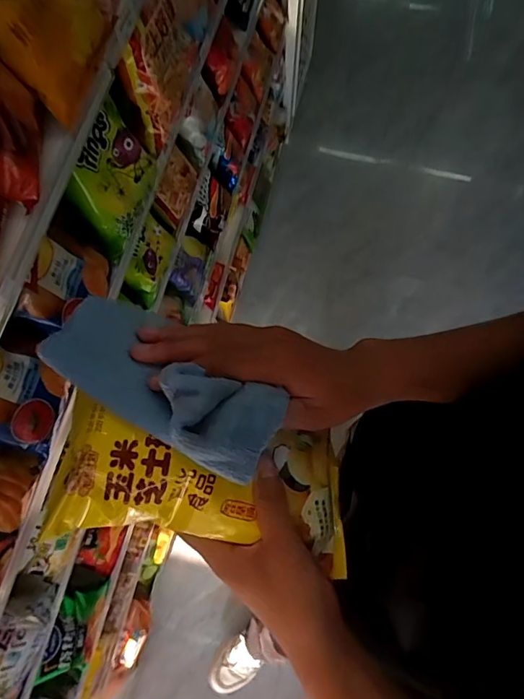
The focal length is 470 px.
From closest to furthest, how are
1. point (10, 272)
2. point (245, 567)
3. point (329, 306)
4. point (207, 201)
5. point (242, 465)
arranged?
point (242, 465) → point (245, 567) → point (10, 272) → point (207, 201) → point (329, 306)

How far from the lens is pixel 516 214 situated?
1791mm

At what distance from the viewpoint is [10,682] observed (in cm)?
64.5

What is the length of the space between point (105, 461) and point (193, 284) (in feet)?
2.69

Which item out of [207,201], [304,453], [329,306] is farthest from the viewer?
[329,306]

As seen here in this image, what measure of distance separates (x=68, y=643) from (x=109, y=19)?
3.005ft

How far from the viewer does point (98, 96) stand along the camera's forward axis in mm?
529

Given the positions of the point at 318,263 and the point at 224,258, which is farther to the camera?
the point at 318,263

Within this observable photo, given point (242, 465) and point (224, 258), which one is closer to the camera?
point (242, 465)

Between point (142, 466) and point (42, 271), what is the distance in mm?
359

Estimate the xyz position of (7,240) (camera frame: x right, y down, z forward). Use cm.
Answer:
(-23.6, -10.2, 43.5)

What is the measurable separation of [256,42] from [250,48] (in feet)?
0.18

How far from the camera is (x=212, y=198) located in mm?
1068

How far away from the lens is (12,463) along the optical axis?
22.54 inches

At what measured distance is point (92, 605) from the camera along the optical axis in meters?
0.84

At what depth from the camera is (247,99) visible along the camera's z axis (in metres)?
1.22

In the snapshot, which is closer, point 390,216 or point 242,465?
point 242,465

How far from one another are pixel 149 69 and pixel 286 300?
42.77 inches

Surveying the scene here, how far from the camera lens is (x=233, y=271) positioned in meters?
1.42

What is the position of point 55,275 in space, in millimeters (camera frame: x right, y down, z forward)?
(-255, -91, 579)

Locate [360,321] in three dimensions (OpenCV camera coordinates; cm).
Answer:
(35.3, -9.9, 167.6)

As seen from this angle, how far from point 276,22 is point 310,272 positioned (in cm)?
74.5

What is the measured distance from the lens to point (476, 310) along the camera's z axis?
167.9 cm
